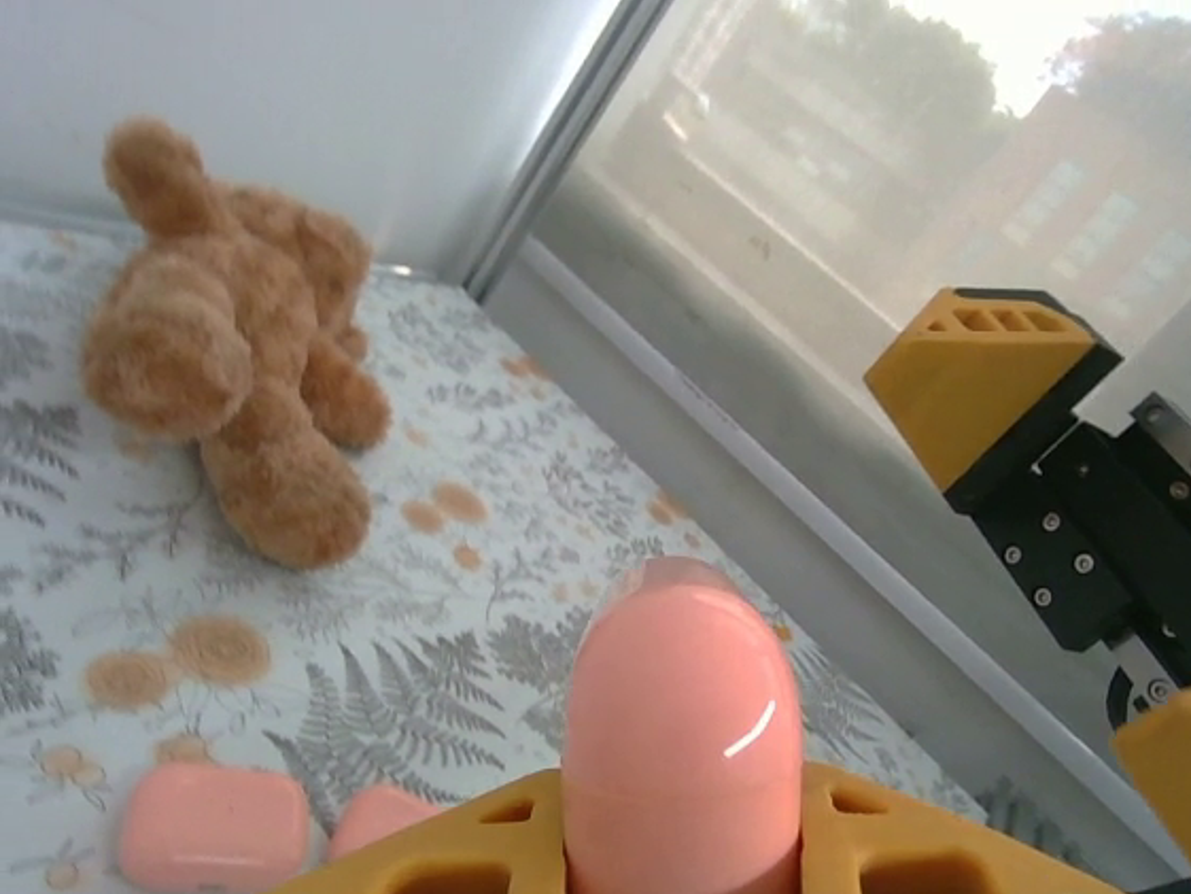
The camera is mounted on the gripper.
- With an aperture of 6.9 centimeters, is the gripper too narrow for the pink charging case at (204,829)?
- no
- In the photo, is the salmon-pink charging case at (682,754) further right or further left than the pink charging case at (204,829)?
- right
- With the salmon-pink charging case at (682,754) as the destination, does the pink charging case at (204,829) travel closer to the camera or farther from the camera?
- closer
